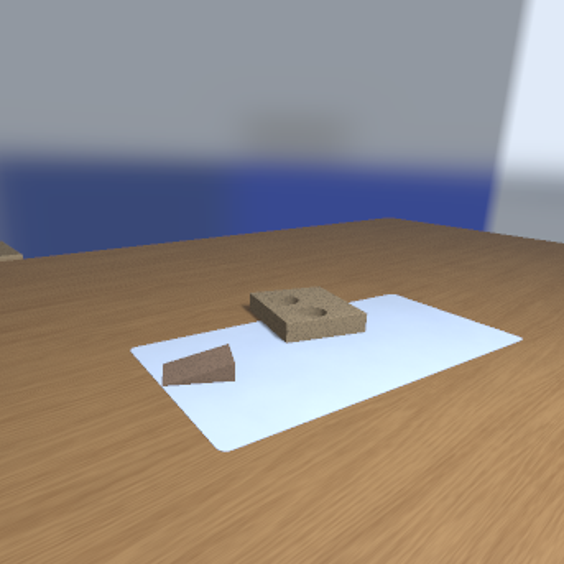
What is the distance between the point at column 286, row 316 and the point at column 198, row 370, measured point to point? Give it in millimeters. 146
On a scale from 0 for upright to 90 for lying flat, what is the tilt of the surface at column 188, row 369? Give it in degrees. 75
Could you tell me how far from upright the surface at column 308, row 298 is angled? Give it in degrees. 90
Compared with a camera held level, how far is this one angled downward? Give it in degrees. 16
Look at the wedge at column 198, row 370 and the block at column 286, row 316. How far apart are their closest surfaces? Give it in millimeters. 79
